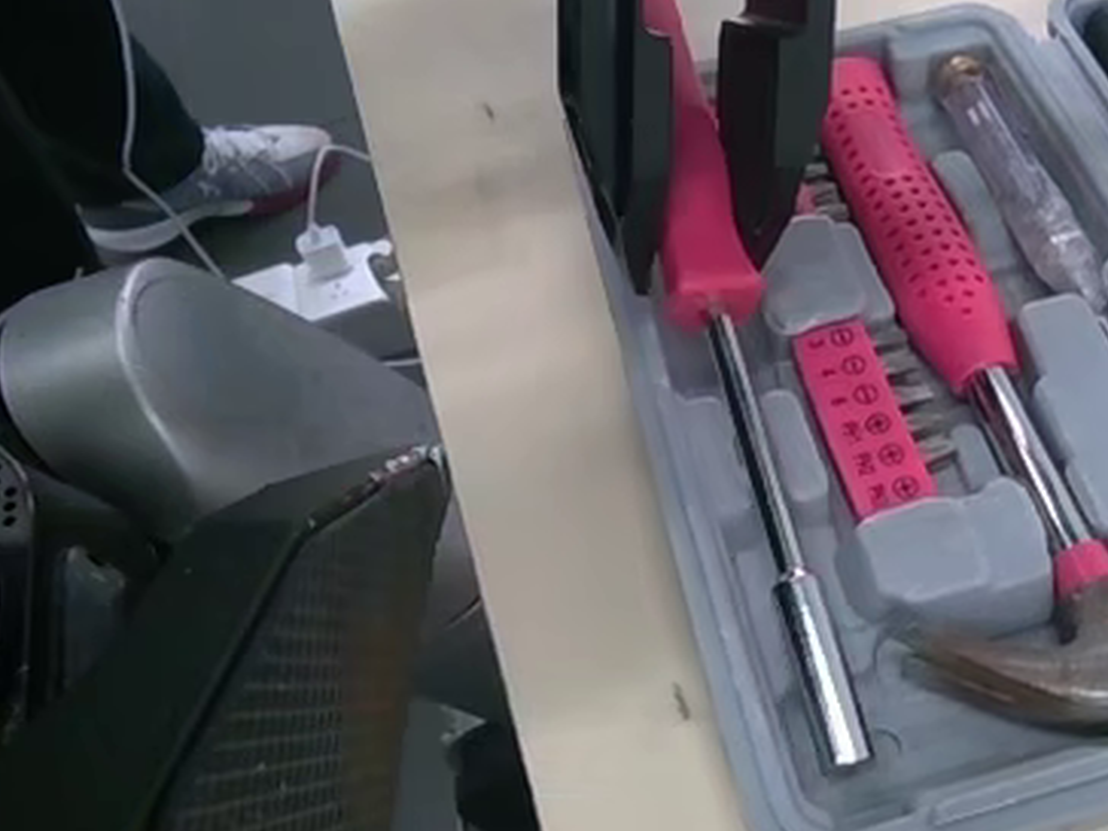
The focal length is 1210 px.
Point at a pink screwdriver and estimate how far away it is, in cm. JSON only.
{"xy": [902, 211], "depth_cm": 27.4}
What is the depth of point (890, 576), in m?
0.222
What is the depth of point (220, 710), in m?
0.063
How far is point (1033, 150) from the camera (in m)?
0.294
